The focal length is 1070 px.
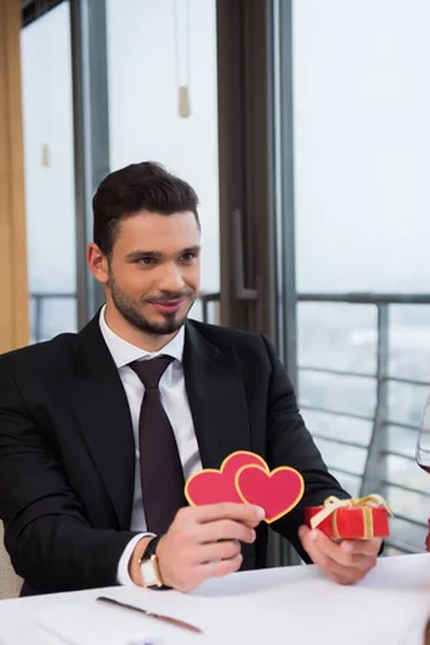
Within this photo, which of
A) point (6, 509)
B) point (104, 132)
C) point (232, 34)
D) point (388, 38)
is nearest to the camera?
point (6, 509)

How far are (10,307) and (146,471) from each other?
96.5 inches

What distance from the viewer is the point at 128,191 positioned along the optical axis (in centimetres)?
201

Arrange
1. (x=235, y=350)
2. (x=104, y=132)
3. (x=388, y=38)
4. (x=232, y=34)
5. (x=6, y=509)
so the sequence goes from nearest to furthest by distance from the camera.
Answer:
(x=6, y=509), (x=235, y=350), (x=388, y=38), (x=232, y=34), (x=104, y=132)

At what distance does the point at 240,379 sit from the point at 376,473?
5.36 feet

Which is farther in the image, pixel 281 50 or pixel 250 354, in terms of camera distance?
pixel 281 50

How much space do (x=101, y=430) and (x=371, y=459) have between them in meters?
1.84

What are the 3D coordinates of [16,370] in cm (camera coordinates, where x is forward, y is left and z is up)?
(190, 35, -9)

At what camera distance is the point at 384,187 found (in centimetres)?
307

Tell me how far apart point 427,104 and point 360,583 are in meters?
1.83

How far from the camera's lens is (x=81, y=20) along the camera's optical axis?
15.4 feet

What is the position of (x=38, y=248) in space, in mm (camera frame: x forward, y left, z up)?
(5188, 853, 358)

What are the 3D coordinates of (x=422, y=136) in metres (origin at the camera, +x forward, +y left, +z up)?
(2.94, -0.57, 0.51)

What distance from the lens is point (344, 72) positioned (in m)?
3.19

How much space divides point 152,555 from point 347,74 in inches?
82.8

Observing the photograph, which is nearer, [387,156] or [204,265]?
[387,156]

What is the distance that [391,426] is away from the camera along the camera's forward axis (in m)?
3.37

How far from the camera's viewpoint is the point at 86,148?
15.4 feet

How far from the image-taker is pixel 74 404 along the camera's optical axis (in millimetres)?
1857

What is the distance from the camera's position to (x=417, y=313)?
316 centimetres

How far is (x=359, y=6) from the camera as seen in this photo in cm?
309

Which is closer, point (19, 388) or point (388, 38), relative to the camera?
point (19, 388)

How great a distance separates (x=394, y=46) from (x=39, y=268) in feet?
8.79
